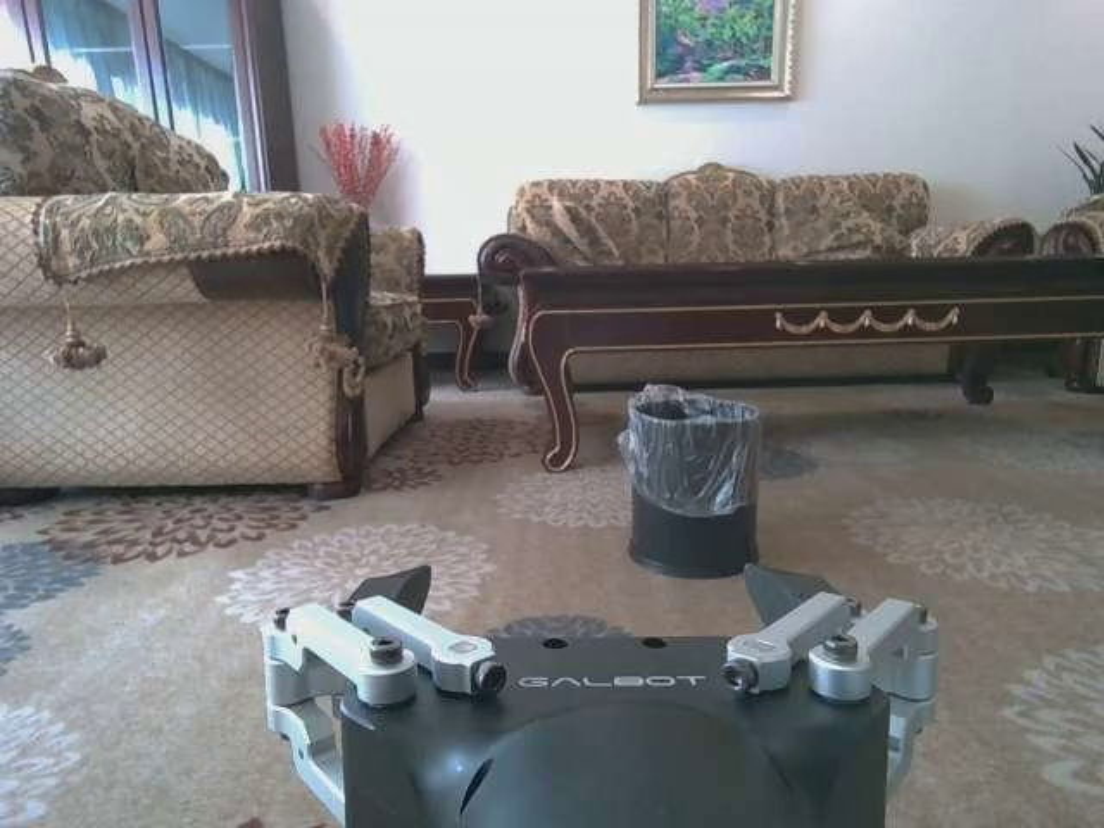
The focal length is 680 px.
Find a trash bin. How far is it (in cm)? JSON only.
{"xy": [687, 444], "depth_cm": 105.9}
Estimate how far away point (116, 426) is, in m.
1.470
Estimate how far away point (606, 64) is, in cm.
341.8
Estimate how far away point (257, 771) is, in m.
0.684
